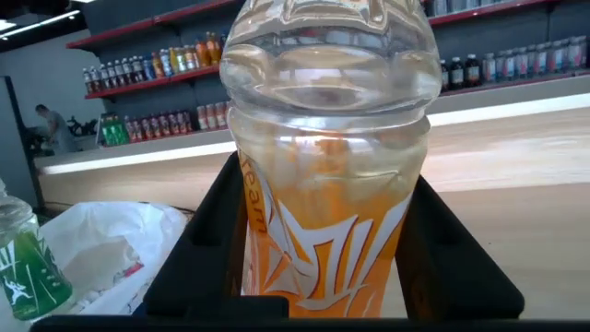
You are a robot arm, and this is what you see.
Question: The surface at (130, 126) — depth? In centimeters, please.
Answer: About 235.6 centimeters.

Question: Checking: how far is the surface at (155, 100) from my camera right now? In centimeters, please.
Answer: About 242.4 centimeters.

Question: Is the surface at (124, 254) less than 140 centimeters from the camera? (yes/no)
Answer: Yes.

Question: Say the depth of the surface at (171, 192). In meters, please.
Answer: About 0.812 meters.

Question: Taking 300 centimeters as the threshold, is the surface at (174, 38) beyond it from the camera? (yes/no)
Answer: No.

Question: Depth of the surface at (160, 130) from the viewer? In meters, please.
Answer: About 2.312 meters.

